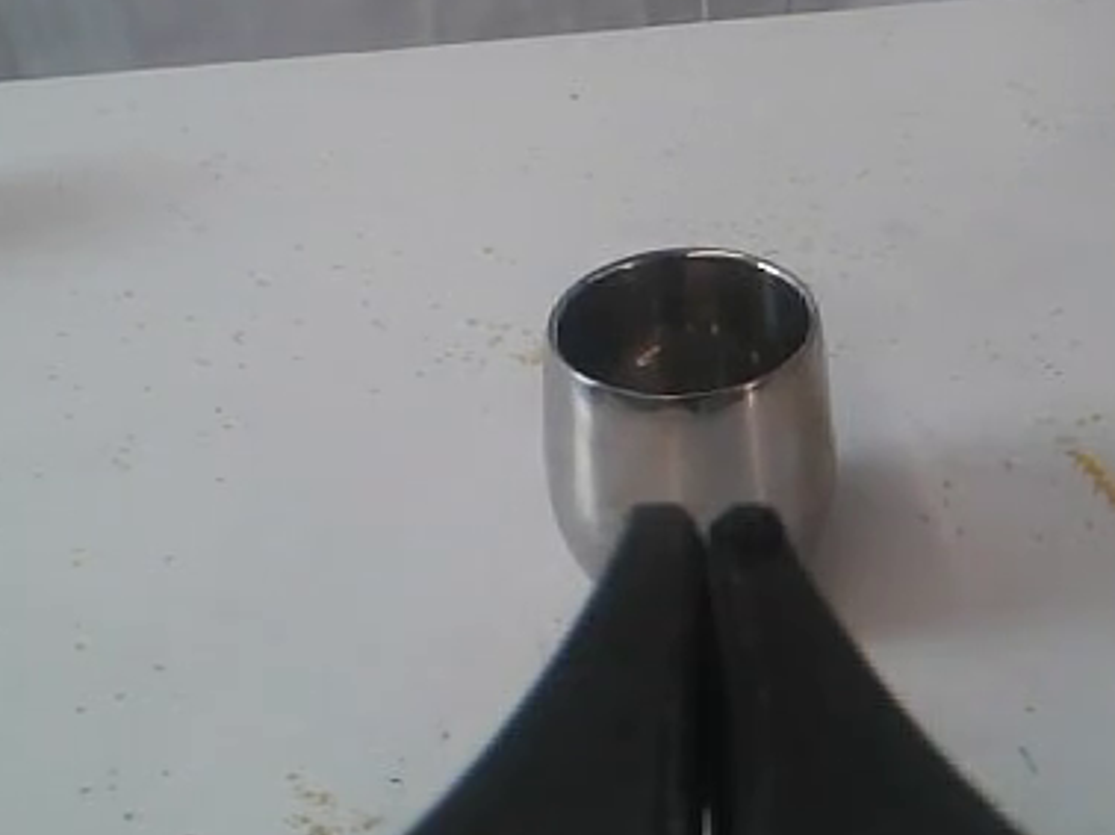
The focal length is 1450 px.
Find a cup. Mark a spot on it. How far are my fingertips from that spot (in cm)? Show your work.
Where the fingertips would meet: at (703, 611), depth ~ 12.0 cm
Cup: at (682, 355), depth ~ 38.6 cm
Ahead = object depth - fingertip depth = 38.6 - 12.0 = 26.6 cm
Right of the fingertips ~ -0.2 cm
Down from the fingertips ~ 0.3 cm
Total distance = sqrt(ahead**2 + right**2 + down**2) = sqrt(26.6**2 + (-0.2)**2 + 0.3**2) = 26.6 cm
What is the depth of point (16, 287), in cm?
54.5
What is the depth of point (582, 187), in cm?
57.9
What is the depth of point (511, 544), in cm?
39.6
